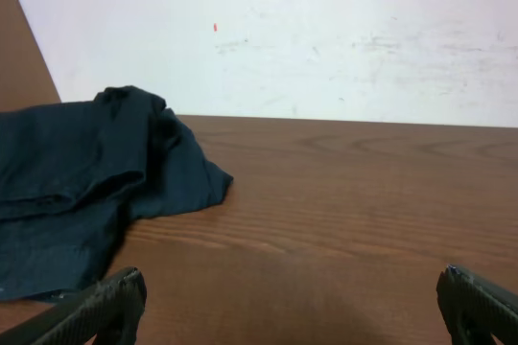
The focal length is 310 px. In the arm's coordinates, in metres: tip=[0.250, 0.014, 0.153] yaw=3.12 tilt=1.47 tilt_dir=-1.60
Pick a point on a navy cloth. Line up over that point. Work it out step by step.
Navy cloth: at (97, 164)
Spot straight below the gripper: below the image
Gap right in the image: about -0.204 m
Gap up in the image: about 0.219 m
Image right, in the arm's axes = (cos(yaw), sin(yaw)) = (cos(3.12), sin(3.12)) = (-1.000, 0.022)
Image up, in the arm's axes = (-sin(yaw), cos(yaw)) = (-0.022, -1.000)
Move = gap right * image right + gap up * image up = -0.204 * (-1.000, 0.022) + 0.219 * (-0.022, -1.000) = (0.199, -0.223) m
New position = tip + move = (0.250, 0.014) + (0.199, -0.223) = (0.449, -0.209) m
Length of the move = sqrt(0.199^2 + (-0.223)^2) = 0.299 m
Lined up before the move (within 0.02 m)? 0.299 >= 0.02, so no
